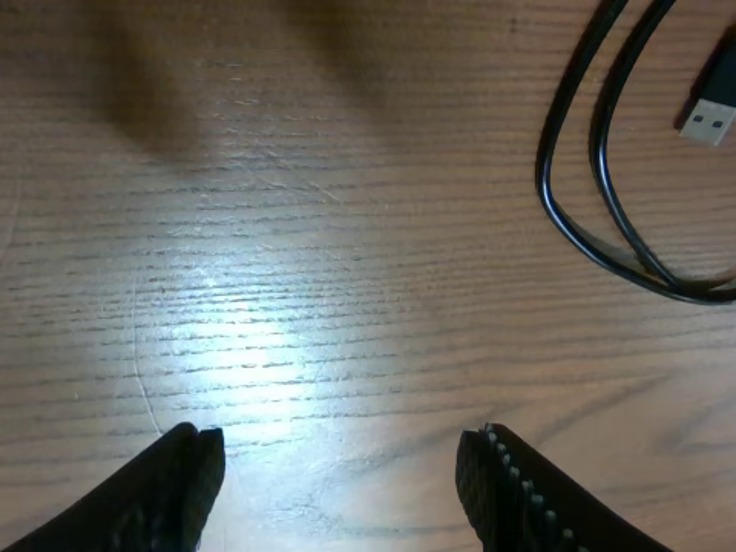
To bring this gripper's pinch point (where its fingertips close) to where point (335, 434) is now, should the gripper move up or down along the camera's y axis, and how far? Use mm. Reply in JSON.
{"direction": "down", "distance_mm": 28}

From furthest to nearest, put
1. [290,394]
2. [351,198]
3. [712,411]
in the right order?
[712,411], [290,394], [351,198]

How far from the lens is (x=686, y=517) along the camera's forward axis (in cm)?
30.3

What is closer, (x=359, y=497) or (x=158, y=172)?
(x=158, y=172)

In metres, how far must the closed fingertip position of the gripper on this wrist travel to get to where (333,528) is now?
0.14

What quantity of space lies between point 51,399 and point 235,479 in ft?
0.24

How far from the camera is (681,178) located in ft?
0.62

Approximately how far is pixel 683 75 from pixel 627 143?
1.06 inches

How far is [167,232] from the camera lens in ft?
0.46

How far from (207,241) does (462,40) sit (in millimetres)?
94

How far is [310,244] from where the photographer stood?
15.6 cm

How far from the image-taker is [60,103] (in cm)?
12.0

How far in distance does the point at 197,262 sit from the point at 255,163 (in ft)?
0.12

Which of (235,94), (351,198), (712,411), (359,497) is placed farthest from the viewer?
(712,411)

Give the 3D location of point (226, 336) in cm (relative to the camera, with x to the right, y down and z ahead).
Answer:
(-4.7, 2.0, 16.1)

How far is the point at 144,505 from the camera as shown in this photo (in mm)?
67

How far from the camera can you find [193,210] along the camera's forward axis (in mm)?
141

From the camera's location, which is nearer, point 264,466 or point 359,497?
point 264,466

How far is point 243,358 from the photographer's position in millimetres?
167

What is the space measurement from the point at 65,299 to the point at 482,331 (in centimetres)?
14.3

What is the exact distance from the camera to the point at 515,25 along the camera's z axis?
0.15m

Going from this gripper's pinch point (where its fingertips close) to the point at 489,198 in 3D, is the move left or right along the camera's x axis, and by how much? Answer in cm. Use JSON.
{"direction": "right", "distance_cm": 4.6}

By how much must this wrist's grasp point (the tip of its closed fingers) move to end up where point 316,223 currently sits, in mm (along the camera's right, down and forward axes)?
(-10, -50, 59)

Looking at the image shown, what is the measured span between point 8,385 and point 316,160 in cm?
11.7

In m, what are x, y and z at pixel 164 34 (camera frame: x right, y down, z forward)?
(-0.051, -0.060, 0.120)

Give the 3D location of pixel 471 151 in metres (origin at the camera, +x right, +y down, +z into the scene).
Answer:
(0.032, -0.040, 0.159)

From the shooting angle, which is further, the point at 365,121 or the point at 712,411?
the point at 712,411
